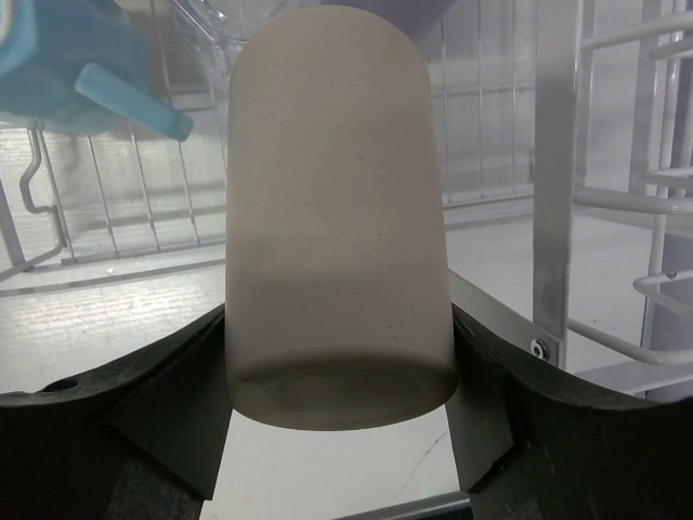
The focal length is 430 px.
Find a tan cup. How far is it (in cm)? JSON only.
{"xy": [340, 314], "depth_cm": 9.6}
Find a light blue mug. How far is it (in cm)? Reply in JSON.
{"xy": [73, 54], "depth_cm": 17.2}
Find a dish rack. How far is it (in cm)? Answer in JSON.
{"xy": [121, 205], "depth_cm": 31.3}
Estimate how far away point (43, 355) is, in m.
0.328
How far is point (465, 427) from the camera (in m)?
0.113
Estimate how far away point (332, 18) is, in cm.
12.7
